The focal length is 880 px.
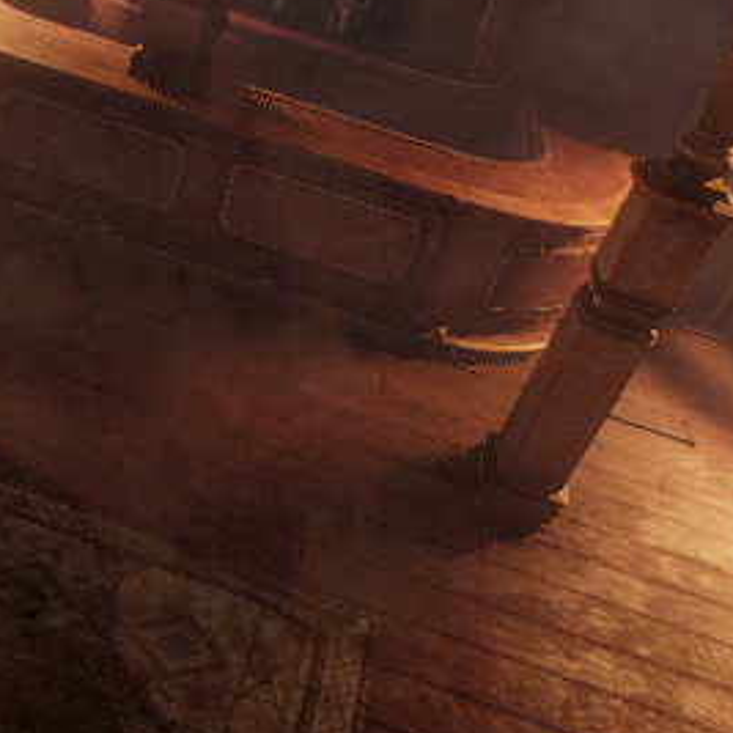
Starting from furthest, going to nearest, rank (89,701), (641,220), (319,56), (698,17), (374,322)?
1. (698,17)
2. (319,56)
3. (374,322)
4. (641,220)
5. (89,701)

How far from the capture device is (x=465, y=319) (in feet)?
17.2

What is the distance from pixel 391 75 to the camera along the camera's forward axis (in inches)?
254

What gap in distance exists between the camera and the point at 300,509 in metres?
3.83

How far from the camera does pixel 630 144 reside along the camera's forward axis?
647 centimetres

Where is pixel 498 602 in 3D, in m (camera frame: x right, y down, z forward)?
(0.52, 0.98, 3.78)

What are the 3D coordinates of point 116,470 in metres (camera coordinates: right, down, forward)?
(-1.08, 0.45, 3.63)

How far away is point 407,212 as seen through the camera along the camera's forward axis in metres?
4.84

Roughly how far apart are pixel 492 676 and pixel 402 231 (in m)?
2.41

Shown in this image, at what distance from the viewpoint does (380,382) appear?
191 inches

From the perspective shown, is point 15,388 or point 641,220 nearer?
point 641,220

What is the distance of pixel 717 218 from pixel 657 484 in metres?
1.90

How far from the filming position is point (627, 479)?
191 inches

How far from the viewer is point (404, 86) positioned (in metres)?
6.50

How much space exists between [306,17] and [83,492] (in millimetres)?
4568

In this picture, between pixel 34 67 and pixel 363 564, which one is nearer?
pixel 363 564

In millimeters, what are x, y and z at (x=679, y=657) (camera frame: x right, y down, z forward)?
(1259, 1209, 3885)

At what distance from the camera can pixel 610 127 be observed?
22.0ft

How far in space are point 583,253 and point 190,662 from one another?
132 inches

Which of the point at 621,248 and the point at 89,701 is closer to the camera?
the point at 89,701

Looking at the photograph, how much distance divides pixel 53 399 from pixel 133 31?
3.73m

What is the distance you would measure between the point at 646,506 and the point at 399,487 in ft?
4.45

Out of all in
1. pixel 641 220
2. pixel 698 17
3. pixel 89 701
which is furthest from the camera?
pixel 698 17
